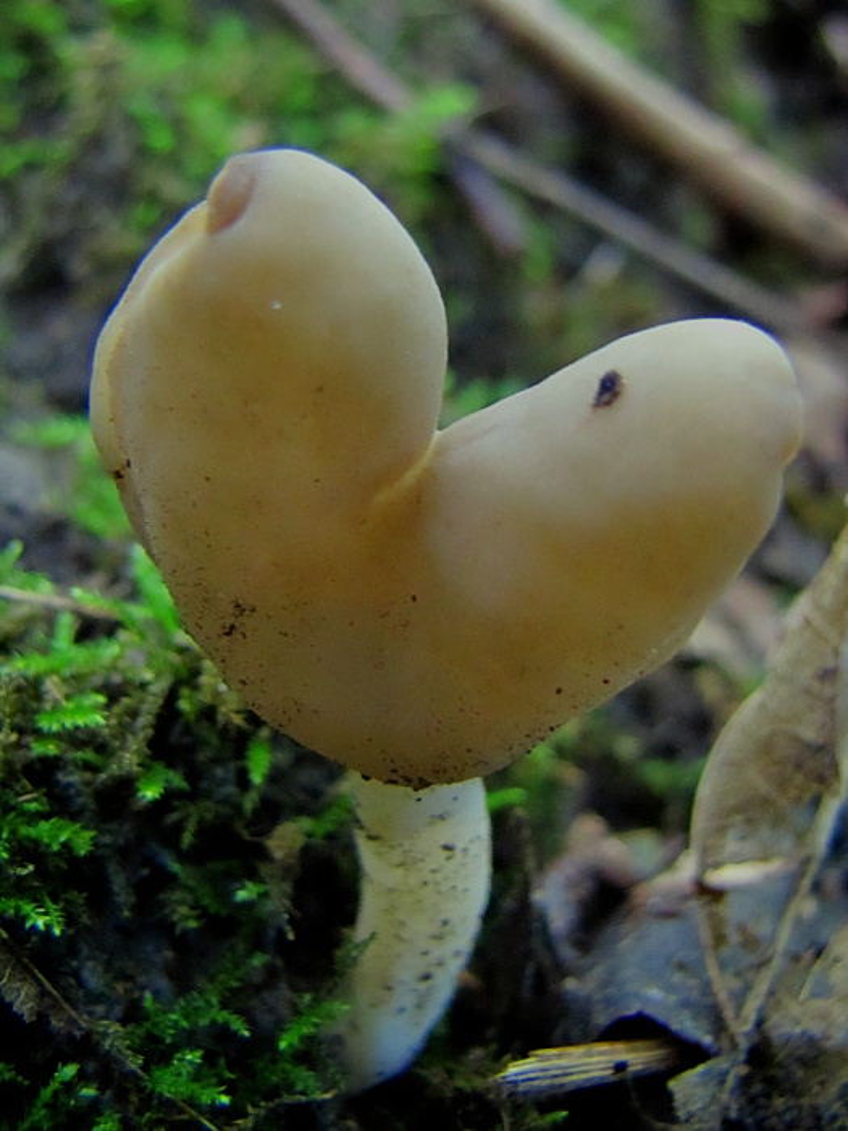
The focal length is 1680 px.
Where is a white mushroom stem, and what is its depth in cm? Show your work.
Pixel: (412, 916)
Edge pixels: (377, 1081), (438, 787)
Size in pixels = √((438 - 377)² + (1081 - 787)²) = 300 px
True size ≈ 1.5 cm
Distance from the camera = focal length · true size / size in pixels = 1680 · 1.5 / 300 = 8.4 cm
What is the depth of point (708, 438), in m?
0.064
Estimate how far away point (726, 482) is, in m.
0.064
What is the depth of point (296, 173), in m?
0.063
